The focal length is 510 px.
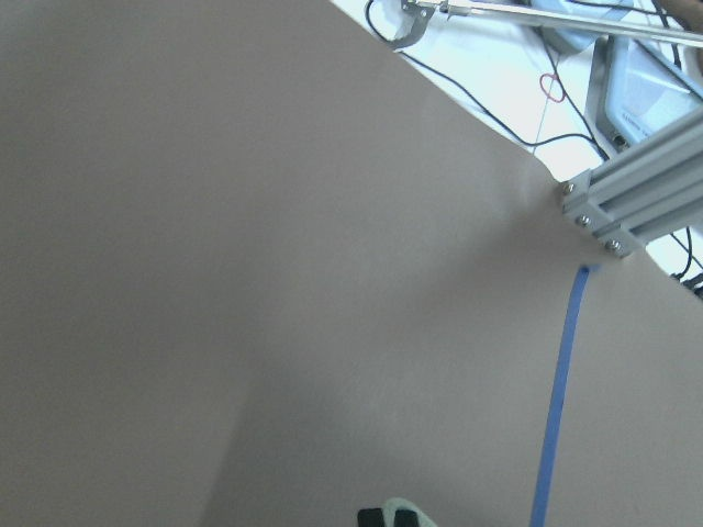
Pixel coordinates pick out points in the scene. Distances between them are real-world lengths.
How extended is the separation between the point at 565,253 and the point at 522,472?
161 mm

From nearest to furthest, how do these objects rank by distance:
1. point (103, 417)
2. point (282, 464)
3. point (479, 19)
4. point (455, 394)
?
point (103, 417) < point (282, 464) < point (455, 394) < point (479, 19)

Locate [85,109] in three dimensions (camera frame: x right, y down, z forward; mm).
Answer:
(-128, -75, 244)

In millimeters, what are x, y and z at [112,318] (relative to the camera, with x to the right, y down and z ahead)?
(-102, 22, 217)

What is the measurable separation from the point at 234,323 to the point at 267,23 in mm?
192

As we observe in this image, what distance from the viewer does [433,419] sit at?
27.3cm

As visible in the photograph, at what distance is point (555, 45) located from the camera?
2.184 ft

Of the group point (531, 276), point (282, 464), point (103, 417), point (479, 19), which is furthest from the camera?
point (479, 19)

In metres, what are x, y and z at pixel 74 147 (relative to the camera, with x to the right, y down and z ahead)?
(-0.128, -0.055, 0.235)

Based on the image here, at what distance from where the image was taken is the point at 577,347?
1.126 feet

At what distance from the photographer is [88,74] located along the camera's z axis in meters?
0.251

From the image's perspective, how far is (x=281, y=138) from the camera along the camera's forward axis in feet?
0.955

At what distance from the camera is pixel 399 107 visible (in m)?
0.345

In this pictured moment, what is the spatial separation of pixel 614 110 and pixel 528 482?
0.530 metres

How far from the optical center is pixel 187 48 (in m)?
0.283

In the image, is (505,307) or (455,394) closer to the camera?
(455,394)

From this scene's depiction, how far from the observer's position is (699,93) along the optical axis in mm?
765

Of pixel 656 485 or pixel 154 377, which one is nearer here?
pixel 154 377

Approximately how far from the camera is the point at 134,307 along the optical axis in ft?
0.732

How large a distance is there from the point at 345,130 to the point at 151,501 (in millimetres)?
224

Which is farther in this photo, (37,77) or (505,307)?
(505,307)

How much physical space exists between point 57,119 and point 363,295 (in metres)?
0.171

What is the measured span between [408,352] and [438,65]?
383 millimetres
